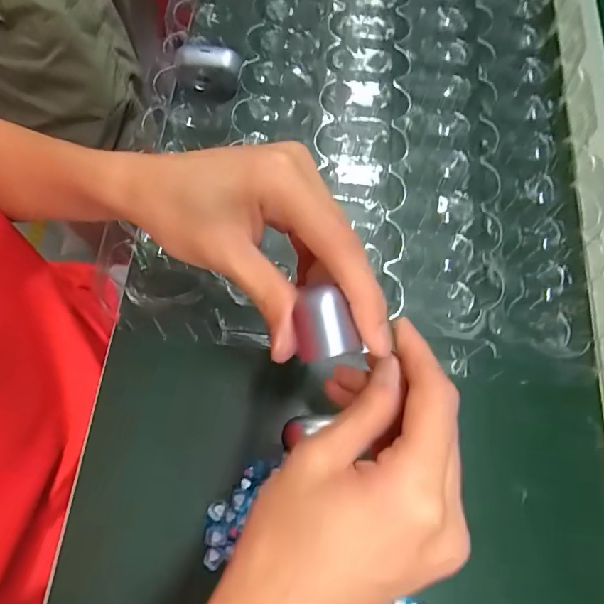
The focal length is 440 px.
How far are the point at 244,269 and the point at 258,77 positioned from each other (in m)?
0.274

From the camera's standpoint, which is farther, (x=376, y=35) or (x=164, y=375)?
(x=376, y=35)

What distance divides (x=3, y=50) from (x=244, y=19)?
29.5cm

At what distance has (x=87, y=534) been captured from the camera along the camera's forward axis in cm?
32.9

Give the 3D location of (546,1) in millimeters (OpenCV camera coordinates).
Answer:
(226, -280, 405)

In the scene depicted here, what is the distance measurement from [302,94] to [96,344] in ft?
0.938

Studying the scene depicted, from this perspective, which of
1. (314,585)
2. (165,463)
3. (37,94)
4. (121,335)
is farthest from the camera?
(37,94)

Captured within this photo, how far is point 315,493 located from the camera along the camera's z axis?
16.9 cm

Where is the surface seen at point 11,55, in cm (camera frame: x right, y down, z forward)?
(-32.8, -27.8, 46.2)

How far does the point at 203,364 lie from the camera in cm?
33.5

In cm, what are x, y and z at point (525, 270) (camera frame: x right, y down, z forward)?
(17.3, -2.6, 35.2)

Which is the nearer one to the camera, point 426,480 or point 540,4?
point 426,480

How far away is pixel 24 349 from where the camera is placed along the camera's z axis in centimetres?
29.4

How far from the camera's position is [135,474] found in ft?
1.129

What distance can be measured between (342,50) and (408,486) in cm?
38.0

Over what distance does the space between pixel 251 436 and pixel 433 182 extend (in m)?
0.252

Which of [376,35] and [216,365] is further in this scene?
[376,35]

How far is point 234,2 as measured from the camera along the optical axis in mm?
400

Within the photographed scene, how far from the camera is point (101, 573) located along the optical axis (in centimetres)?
32.6

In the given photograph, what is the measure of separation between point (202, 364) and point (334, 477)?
0.187 meters

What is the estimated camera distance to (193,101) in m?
0.379

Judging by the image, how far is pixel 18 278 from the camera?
29.7 centimetres

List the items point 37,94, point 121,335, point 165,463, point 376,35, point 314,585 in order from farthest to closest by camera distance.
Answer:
point 37,94
point 376,35
point 165,463
point 121,335
point 314,585
